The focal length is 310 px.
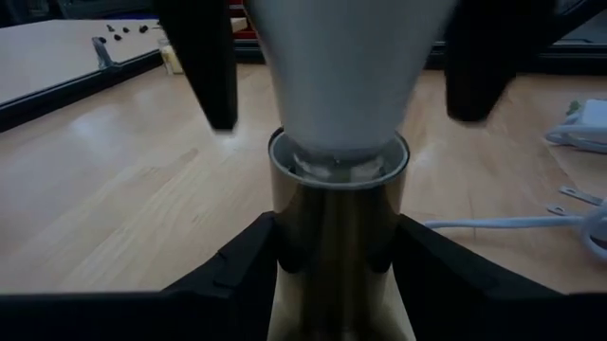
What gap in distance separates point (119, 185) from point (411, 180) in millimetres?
198

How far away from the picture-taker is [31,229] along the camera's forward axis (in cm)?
17.7

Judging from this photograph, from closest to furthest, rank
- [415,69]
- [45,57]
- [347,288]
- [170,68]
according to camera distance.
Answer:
[415,69] → [347,288] → [170,68] → [45,57]

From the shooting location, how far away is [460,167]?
21.0 centimetres

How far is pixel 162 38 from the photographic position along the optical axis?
65.3 centimetres

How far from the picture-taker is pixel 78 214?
0.613ft

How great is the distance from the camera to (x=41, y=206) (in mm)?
195

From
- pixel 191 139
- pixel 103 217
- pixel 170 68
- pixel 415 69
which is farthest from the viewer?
pixel 170 68

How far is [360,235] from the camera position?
0.08 metres

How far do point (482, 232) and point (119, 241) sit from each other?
194 mm

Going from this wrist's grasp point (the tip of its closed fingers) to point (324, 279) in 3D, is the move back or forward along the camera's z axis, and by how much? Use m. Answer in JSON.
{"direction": "back", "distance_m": 0.019}

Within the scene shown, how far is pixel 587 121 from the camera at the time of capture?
0.647 ft

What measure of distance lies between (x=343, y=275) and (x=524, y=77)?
1.308ft

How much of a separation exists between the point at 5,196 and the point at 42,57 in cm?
49.2

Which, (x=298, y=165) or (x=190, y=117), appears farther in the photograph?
(x=190, y=117)

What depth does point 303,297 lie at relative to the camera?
0.326 ft

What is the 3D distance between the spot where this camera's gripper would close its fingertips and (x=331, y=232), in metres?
0.03

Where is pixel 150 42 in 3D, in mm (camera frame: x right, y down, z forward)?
(-321, -271, 627)

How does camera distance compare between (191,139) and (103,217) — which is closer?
(103,217)

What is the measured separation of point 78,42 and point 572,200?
2.835 feet

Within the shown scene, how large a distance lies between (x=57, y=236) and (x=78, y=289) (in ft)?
0.16

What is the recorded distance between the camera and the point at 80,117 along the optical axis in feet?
1.04

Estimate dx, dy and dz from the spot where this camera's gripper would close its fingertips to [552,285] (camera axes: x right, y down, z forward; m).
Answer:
(0.097, 0.030, 0.022)

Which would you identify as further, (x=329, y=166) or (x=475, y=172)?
(x=475, y=172)

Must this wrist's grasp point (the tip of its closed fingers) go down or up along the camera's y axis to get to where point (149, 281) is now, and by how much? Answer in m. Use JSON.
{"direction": "down", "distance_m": 0.032}

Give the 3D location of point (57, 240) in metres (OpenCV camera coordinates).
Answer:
(-0.138, 0.037, 0.169)

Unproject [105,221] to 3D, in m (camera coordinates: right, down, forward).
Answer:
(-0.119, 0.028, 0.181)
